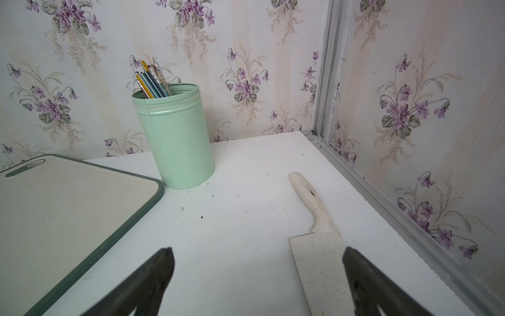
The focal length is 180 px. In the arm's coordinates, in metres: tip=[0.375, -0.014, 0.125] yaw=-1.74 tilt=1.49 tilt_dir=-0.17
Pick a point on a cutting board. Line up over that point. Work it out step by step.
Cutting board: at (71, 204)
Going straight down, the gripper lands: below the picture
Gap right in the picture ≈ -0.319 m
Gap up in the picture ≈ 0.163 m
Picture right, in the arm's axes = (cos(yaw), sin(yaw)) = (cos(-1.74), sin(-1.74)) = (-0.168, -0.986)
Picture up, in the arm's axes = (-sin(yaw), cos(yaw)) = (0.986, -0.168)
Move = gap right × picture right + gap up × picture up = -0.319 × (-0.168, -0.986) + 0.163 × (0.986, -0.168) = (0.214, 0.287) m
Target = tip + move = (0.375, -0.014) + (0.214, 0.287) = (0.589, 0.273) m
Length of the move = √(0.214² + 0.287²) = 0.358 m
Lined up before the move (within 0.02 m)? 0.358 ≥ 0.02, so no
